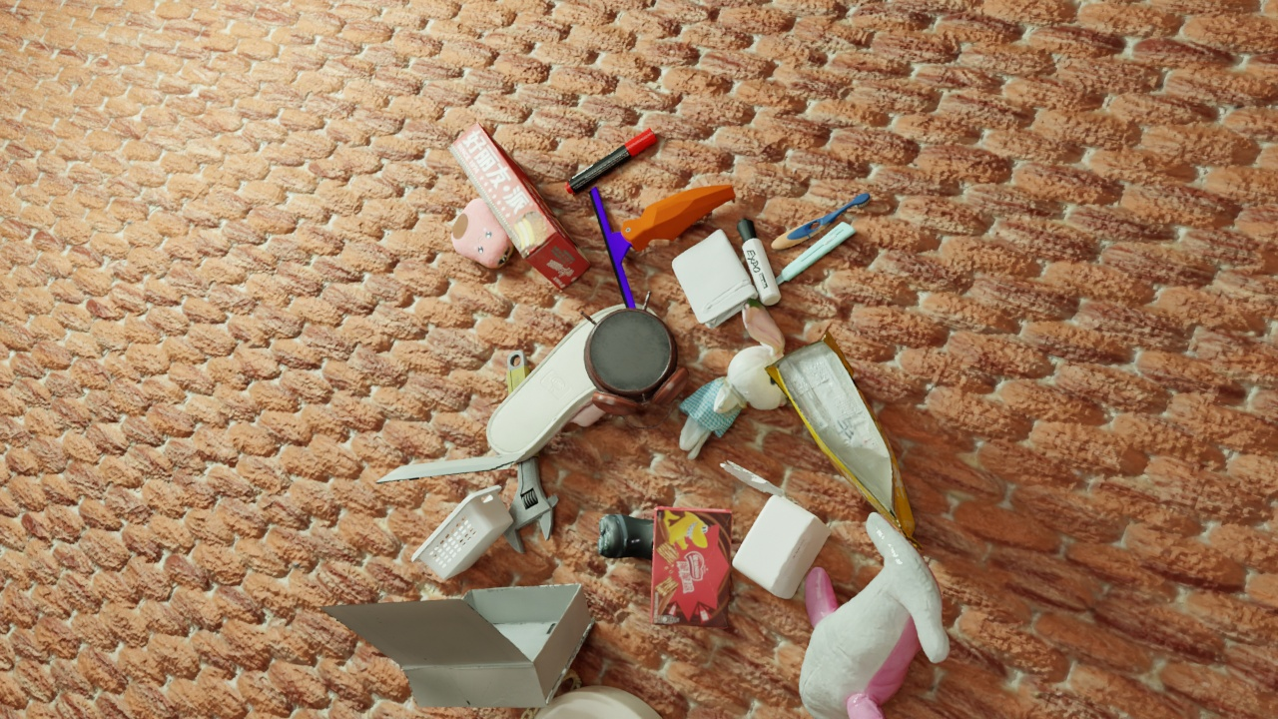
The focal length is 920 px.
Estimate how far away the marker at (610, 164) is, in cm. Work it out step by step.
Opposite edges: (566, 191), (655, 133)
Real size parallel to the image plane ≈ 14.8 cm
Size in the image = √((655 − 566)² + (191 − 133)²) = 106 px
Distance = focal length × real size / size in the image = 920 × 14.8 / 106 = 128.5 cm
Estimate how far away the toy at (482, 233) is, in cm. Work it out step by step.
Opposite edges: (462, 209), (502, 266)
Real size parallel to the image plane ≈ 9.9 cm
Size in the image = √((502 − 462)² + (266 − 209)²) = 70 px
Distance = focal length × real size / size in the image = 920 × 9.9 / 70 = 130.1 cm
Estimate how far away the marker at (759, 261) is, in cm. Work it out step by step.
Opposite edges: (742, 218), (772, 305)
Real size parallel to the image plane ≈ 11.6 cm
Size in the image = √((772 − 742)² + (305 − 218)²) = 92 px
Distance = focal length × real size / size in the image = 920 × 11.6 / 92 = 116.0 cm
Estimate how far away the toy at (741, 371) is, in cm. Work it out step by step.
Opposite edges: (777, 325), (691, 460)
Real size parallel to the image plane ≈ 18.9 cm
Size in the image = √((777 − 691)² + (460 − 325)²) = 160 px
Distance = focal length × real size / size in the image = 920 × 18.9 / 160 = 108.7 cm
